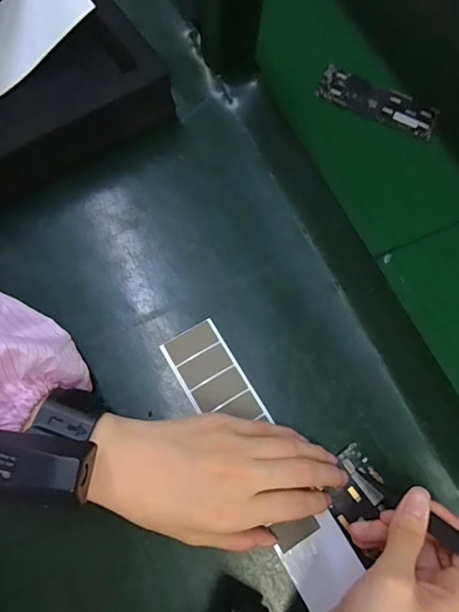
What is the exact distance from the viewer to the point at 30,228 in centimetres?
36.7

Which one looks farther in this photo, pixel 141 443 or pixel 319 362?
pixel 319 362

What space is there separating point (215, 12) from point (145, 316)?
0.901 ft

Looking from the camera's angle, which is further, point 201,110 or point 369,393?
point 201,110

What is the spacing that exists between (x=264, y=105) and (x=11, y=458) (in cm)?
35.9

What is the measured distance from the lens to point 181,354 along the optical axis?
0.333m

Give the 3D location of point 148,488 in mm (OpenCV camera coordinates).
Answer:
(-49, 110, 253)

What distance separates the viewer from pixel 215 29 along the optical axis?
382 millimetres

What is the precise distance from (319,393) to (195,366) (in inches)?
3.92

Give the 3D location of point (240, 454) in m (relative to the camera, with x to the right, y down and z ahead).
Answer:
(0.007, 0.095, 0.269)

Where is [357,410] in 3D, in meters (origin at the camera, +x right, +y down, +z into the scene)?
(0.098, 0.080, 0.321)

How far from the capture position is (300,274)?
0.354 metres

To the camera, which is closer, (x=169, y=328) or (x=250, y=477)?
(x=250, y=477)

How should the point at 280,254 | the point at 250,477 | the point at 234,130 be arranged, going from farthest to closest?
the point at 234,130 → the point at 280,254 → the point at 250,477

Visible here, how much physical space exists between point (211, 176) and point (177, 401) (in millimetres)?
204

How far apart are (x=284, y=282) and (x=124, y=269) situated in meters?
0.135

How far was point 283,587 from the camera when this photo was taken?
0.285 m

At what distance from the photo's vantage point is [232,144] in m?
0.395

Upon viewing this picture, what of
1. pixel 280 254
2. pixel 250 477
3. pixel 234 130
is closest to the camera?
pixel 250 477

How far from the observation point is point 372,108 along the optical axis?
0.418 m

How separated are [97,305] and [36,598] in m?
0.208

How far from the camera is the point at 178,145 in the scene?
0.393 metres

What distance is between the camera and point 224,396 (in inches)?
12.70
